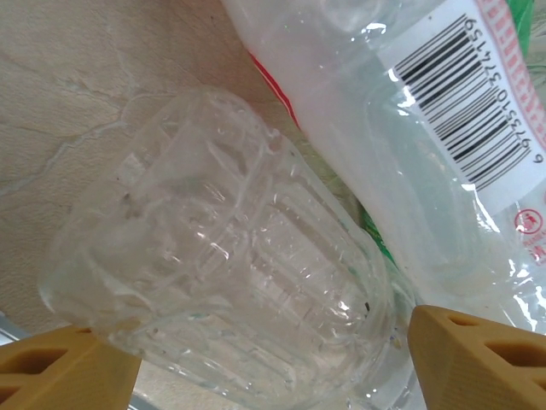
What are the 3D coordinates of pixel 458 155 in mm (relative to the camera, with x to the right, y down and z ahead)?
(43, -11, 74)

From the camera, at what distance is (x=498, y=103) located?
7.2 centimetres

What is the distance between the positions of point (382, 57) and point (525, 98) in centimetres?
3.5

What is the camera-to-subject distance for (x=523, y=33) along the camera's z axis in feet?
0.393

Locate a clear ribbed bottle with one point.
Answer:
(222,282)

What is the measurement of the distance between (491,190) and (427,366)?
0.046m

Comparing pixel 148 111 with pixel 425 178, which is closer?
pixel 425 178

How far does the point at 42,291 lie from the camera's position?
0.308 feet

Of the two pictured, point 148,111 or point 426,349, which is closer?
point 426,349

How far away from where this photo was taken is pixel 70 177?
3.76 inches

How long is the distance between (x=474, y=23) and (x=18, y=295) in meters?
0.132

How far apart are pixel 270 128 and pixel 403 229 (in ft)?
0.205

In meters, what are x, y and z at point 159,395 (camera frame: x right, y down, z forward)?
(-0.041, 0.071, 0.122)

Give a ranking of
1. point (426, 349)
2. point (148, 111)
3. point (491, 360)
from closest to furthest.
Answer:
point (491, 360) → point (426, 349) → point (148, 111)

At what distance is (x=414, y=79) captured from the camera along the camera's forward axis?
0.227 ft

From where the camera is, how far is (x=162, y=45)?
0.338 feet

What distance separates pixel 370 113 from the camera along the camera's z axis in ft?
0.245

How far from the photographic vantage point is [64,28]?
0.293ft
